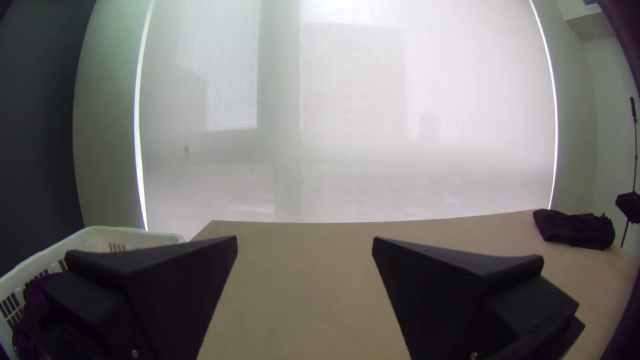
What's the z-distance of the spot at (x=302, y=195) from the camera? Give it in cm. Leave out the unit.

68.4

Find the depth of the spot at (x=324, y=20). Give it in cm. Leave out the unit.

55.6

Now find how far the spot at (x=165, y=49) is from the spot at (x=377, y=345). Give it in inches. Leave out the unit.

36.1

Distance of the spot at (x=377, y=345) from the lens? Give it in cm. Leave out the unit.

17.8

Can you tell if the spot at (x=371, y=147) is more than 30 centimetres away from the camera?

Yes

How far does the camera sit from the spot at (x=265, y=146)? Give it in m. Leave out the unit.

0.652

